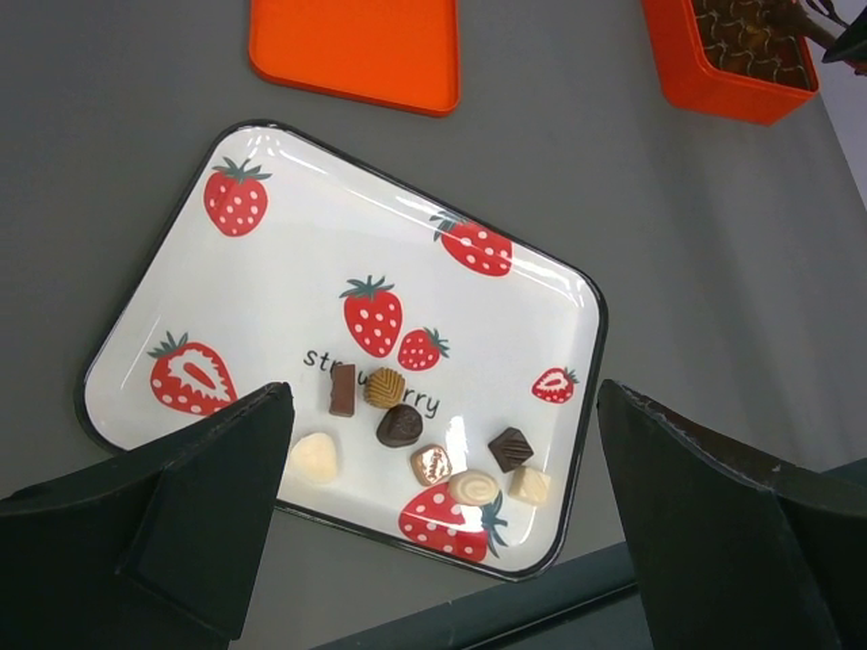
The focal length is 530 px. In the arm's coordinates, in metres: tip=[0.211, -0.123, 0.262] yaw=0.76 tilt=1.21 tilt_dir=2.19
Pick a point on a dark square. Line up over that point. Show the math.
Dark square: at (511, 447)
Going straight down, the gripper lands at: (325, 454)
Gap right in the image ≈ 0.142 m
Gap up in the image ≈ 0.010 m
Image right, in the arm's axes = (cos(yaw), sin(yaw)) = (cos(0.76), sin(0.76)) = (0.725, 0.689)
Image up, in the arm's axes = (-sin(yaw), cos(yaw)) = (-0.689, 0.725)
Move = gap right * image right + gap up * image up = 0.142 * (0.725, 0.689) + 0.010 * (-0.689, 0.725) = (0.096, 0.105) m
New position = tip + move = (0.211, -0.123) + (0.096, 0.105) = (0.307, -0.018) m
Distance to move = sqrt(0.096^2 + 0.105^2) = 0.142 m
Lined up already (within 0.02 m)? 0.142 >= 0.02, so no
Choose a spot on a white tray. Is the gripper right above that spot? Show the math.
White tray: at (312, 230)
Going straight down, the gripper lands at: (325, 454)
Gap right in the image ≈ -0.021 m
Gap up in the image ≈ 0.169 m
Image right, in the arm's axes = (cos(yaw), sin(yaw)) = (cos(0.76), sin(0.76)) = (0.725, 0.689)
Image up, in the arm's axes = (-sin(yaw), cos(yaw)) = (-0.689, 0.725)
Move = gap right * image right + gap up * image up = -0.021 * (0.725, 0.689) + 0.169 * (-0.689, 0.725) = (-0.132, 0.108) m
New position = tip + move = (0.211, -0.123) + (-0.132, 0.108) = (0.079, -0.015) m
Distance to move = sqrt((-0.132)^2 + 0.108^2) = 0.171 m
Lined up (within 0.02 m)? 0.171 >= 0.02, so no
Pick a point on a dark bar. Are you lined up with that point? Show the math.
Dark bar: at (342, 389)
Going straight down, the gripper lands at: (325, 454)
Gap right in the image ≈ 0.009 m
Gap up in the image ≈ 0.045 m
Image right, in the arm's axes = (cos(yaw), sin(yaw)) = (cos(0.76), sin(0.76)) = (0.725, 0.689)
Image up, in the arm's axes = (-sin(yaw), cos(yaw)) = (-0.689, 0.725)
Move = gap right * image right + gap up * image up = 0.009 * (0.725, 0.689) + 0.045 * (-0.689, 0.725) = (-0.024, 0.039) m
New position = tip + move = (0.211, -0.123) + (-0.024, 0.039) = (0.187, -0.084) m
Distance to move = sqrt((-0.024)^2 + 0.039^2) = 0.046 m
Lined up (within 0.02 m)? 0.046 >= 0.02, so no
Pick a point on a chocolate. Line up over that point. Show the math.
Chocolate: at (431, 465)
Going straight down, the gripper lands at: (325, 454)
Gap right in the image ≈ 0.079 m
Gap up in the image ≈ -0.004 m
Image right, in the arm's axes = (cos(yaw), sin(yaw)) = (cos(0.76), sin(0.76)) = (0.725, 0.689)
Image up, in the arm's axes = (-sin(yaw), cos(yaw)) = (-0.689, 0.725)
Move = gap right * image right + gap up * image up = 0.079 * (0.725, 0.689) + (-0.004) * (-0.689, 0.725) = (0.060, 0.052) m
New position = tip + move = (0.211, -0.123) + (0.060, 0.052) = (0.271, -0.071) m
Distance to move = sqrt(0.060^2 + 0.052^2) = 0.079 m
Lined up already (within 0.02 m)? 0.079 >= 0.02, so no
